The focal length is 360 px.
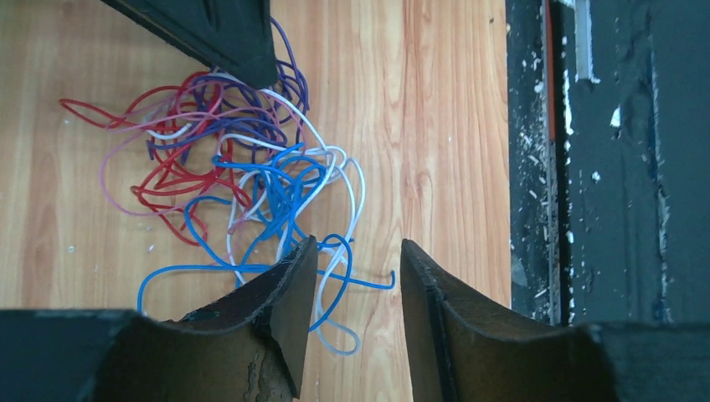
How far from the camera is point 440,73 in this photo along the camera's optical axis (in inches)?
8.93

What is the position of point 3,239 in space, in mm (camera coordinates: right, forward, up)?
(-188, 188, -19)

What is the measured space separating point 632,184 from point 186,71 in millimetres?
287

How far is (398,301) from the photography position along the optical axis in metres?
0.213

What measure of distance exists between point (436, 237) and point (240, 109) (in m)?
0.137

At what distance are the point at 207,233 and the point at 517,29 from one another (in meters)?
0.240

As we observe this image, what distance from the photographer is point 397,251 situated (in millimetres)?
215

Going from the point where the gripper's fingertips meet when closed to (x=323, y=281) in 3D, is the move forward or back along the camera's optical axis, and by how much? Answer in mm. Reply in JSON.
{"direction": "forward", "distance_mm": 59}

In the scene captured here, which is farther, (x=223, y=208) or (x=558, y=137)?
(x=558, y=137)

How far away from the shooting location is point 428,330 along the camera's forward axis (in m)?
0.090

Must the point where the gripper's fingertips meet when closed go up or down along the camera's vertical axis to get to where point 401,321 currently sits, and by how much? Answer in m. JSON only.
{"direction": "down", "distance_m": 0.051}

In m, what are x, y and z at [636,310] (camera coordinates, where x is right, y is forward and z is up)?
(0.177, 0.230, -0.068)

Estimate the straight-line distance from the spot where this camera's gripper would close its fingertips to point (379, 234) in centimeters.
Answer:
6.6

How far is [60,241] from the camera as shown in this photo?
19.1 centimetres

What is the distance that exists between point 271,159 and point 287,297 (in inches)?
5.02

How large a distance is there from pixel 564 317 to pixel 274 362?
0.713 feet

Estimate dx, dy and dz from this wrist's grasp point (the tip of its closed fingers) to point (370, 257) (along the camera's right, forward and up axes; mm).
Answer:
(7, 64, -14)

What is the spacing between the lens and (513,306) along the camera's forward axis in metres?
0.241

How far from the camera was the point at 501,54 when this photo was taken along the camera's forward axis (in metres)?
0.232

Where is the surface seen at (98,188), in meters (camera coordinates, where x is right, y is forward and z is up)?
(-0.144, 0.196, 0.009)

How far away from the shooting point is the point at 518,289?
0.241 meters

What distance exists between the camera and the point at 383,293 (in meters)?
0.213

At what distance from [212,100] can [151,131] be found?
0.122 feet

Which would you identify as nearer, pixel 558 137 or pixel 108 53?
pixel 108 53

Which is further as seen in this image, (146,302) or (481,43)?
(481,43)
